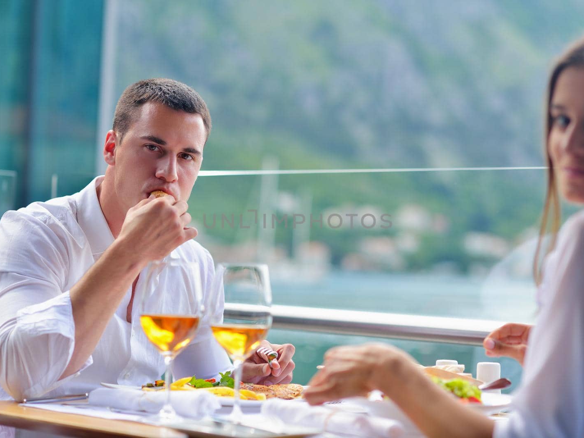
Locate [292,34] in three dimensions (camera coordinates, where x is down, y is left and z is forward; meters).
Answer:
(-4.95, -0.01, 18.17)

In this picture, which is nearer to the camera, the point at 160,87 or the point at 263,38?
the point at 160,87

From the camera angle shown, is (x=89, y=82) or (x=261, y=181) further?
(x=89, y=82)

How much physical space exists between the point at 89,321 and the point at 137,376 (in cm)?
36

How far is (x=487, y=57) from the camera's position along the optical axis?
17.8 m

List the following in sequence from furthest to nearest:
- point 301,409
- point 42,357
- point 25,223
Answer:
point 25,223
point 42,357
point 301,409

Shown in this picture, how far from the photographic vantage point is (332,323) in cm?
227

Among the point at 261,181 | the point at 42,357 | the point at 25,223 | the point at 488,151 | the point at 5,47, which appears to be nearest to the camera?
the point at 42,357

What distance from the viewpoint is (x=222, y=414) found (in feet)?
3.44

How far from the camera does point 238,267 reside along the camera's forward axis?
1.01 metres

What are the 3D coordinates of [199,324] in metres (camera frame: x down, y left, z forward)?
(0.16, 0.14, 1.04)

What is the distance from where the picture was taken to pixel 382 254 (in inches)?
636

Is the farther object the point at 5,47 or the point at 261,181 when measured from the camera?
the point at 5,47

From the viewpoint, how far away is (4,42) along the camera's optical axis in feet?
11.0

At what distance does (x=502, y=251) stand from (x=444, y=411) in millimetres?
14773

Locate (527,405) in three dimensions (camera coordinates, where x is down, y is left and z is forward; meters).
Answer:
(0.23, -0.29, 0.82)

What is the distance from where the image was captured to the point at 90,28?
3.66m

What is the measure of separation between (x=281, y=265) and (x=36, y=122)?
457 inches

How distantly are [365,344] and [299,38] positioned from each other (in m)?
18.2

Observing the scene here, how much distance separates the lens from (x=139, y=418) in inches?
40.5

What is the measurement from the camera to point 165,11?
15486 millimetres

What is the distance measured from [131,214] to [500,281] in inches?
89.6

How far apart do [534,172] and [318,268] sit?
12768 millimetres
